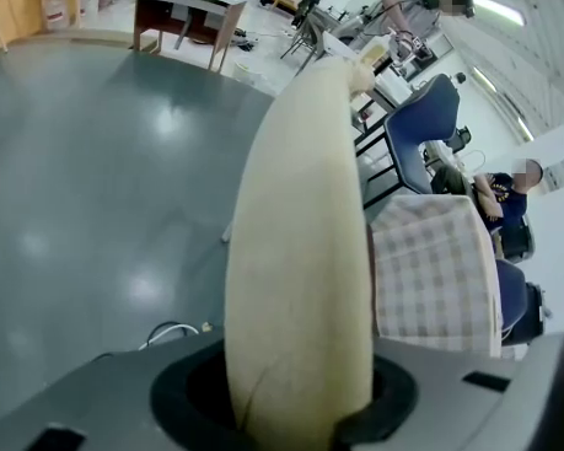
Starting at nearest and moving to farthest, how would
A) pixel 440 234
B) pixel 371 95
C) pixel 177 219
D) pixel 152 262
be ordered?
pixel 440 234 < pixel 152 262 < pixel 177 219 < pixel 371 95

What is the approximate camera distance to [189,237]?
65.5 centimetres

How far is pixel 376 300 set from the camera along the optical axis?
0.626 metres

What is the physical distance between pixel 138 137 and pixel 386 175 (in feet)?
5.894

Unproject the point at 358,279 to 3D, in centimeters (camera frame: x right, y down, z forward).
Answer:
(2.2, 1.6, 5.0)

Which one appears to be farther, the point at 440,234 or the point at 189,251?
the point at 189,251

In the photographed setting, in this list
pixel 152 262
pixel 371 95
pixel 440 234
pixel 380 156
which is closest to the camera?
pixel 440 234

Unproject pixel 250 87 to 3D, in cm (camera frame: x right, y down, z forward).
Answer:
(-20.8, -90.5, 105.3)

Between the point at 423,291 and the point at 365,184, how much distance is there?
986mm

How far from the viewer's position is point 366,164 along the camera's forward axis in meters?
1.424

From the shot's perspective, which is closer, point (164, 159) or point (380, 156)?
point (164, 159)

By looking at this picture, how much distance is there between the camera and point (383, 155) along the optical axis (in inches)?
65.60

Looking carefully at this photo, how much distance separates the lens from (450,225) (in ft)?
1.462

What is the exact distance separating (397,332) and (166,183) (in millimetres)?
1022

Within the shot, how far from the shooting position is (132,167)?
617 mm

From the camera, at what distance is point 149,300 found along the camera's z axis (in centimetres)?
52.7

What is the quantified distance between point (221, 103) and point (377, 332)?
1318 millimetres

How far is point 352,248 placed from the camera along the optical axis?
0.051 meters

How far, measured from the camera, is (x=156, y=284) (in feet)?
1.822

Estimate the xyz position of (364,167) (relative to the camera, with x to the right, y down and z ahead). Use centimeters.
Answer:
(65.9, -46.9, 138.6)

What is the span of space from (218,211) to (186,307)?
0.387 metres

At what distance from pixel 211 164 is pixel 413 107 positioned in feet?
3.271
